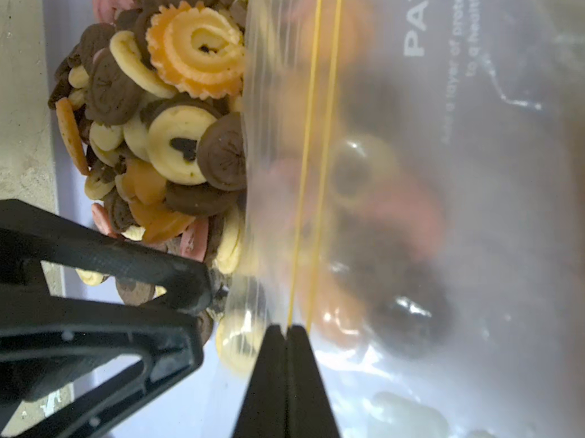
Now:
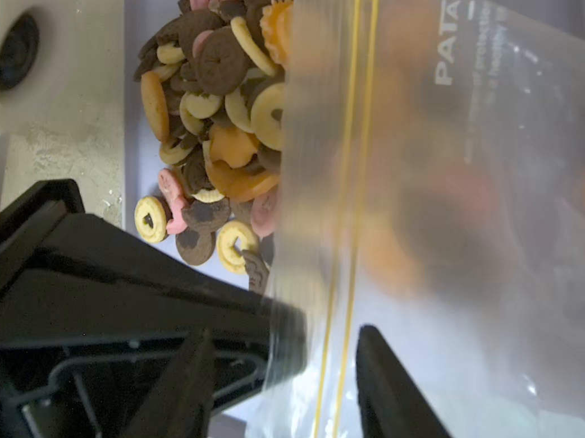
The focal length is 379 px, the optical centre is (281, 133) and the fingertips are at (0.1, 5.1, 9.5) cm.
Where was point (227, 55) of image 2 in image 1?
[118, 77]
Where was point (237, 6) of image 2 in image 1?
[133, 17]
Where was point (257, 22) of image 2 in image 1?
[144, 35]
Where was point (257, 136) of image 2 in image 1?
[160, 170]
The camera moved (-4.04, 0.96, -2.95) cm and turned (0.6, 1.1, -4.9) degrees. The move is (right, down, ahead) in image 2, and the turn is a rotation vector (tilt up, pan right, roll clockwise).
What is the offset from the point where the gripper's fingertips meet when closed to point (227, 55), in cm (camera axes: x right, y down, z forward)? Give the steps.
Match in image 1: (118, 77)
Lens distortion: small
Corrected for the turn = (118, 77) rotated by (-0.6, -1.1, 4.9) degrees = (115, 66)
Disparity in x = 115 − 227 = -112 px
Pixels from centre = 115 − 281 = -166 px
Depth = (focal length × move right − pixels from centre × move ahead) / disparity = (379 × (-4.04) − (-166) × (-2.95)) / (-112) = (-1531.16 − 489.7) / (-112) = -2020.86 / (-112) = 18.0 cm
Right of the camera ≈ -2.6 cm
Down from the camera ≈ -3.4 cm
From the fingertips = (right, down, depth) − fingertips = (-2.6, -3.4, 18.0) − (0.1, 5.1, 9.5) = (-2.7, -8.5, 8.5) cm
Between the fingers? no
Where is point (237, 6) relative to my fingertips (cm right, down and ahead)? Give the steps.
Match in image 1: (133, 17)
Lens distortion: small
Corrected for the turn = (133, 17) rotated by (-0.6, -1.1, 4.9) degrees = (135, 8)
Disparity in x = 135 − 237 = -102 px
Pixels from centre = 135 − 281 = -146 px
Depth = (focal length × move right − pixels from centre × move ahead) / disparity = (379 × (-4.04) − (-146) × (-2.95)) / (-102) = (-1531.16 − 430.7) / (-102) = -1961.86 / (-102) = 19.2 cm
Right of the camera ≈ -2.2 cm
Down from the camera ≈ -6.0 cm
From the fingertips = (right, down, depth) − fingertips = (-2.2, -6.0, 19.2) − (0.1, 5.1, 9.5) = (-2.3, -11.1, 9.7) cm
Between the fingers? no
